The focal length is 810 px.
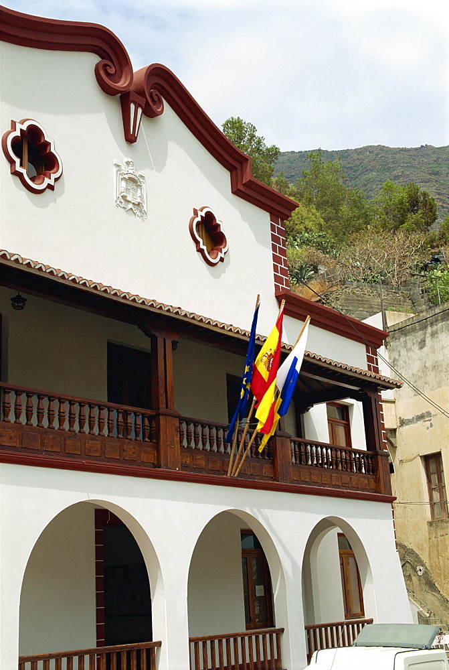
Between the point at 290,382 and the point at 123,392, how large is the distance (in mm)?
2810

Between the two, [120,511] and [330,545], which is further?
[330,545]

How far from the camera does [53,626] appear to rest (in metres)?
10.8

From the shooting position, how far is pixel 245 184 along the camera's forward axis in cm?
1496

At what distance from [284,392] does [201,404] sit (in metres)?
2.60

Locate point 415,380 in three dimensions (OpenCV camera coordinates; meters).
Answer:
(5.35, 1.26, 22.53)

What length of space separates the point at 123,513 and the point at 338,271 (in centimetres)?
2845

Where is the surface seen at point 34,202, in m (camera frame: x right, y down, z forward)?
(-2.61, -1.81, 11.05)

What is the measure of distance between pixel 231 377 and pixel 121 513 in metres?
5.46

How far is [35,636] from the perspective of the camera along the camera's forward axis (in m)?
10.5

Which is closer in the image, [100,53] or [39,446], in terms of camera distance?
[39,446]

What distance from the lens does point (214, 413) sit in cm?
1430

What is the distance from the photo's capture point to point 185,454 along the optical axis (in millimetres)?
11086

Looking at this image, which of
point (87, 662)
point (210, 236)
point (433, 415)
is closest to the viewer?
point (87, 662)

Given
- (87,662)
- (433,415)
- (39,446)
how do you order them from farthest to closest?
(433,415) > (87,662) > (39,446)

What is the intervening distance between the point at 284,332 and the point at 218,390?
1.75 meters

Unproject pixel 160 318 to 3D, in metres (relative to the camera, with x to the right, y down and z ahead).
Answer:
(-0.86, -0.22, 10.88)

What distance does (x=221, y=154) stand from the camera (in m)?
14.8

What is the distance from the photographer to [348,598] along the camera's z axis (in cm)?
1730

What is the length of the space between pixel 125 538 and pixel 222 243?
17.6 ft

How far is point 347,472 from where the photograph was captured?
13945 mm

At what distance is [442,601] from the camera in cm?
2114
